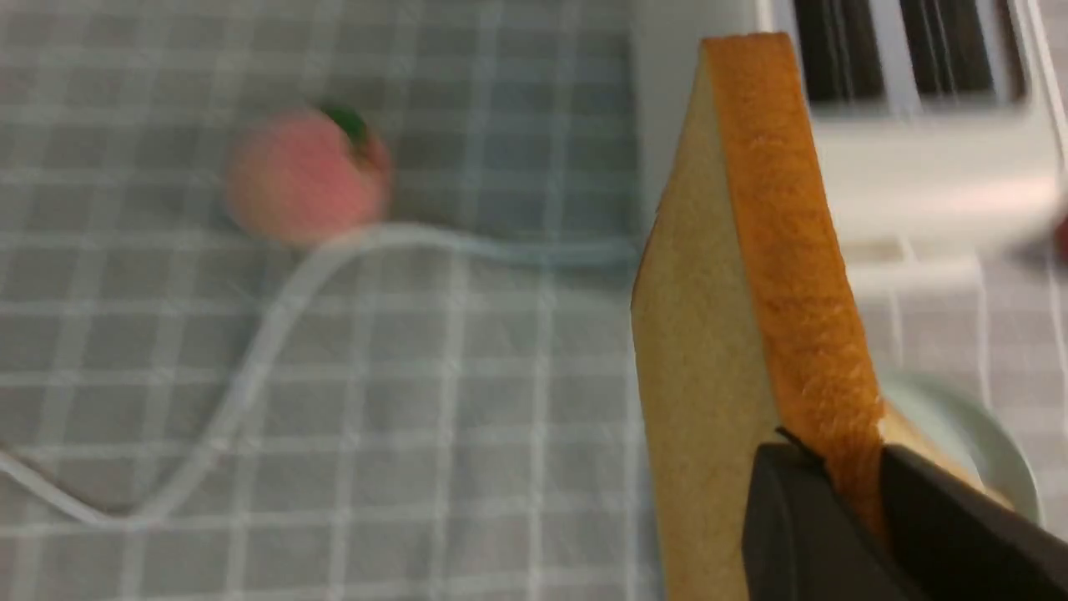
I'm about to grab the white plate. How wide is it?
1.2 inches
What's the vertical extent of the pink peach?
2.7 inches
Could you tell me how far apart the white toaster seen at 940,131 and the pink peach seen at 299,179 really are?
10.6 inches
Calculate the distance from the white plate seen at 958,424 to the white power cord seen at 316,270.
14.0 inches
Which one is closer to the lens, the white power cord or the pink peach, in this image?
the pink peach
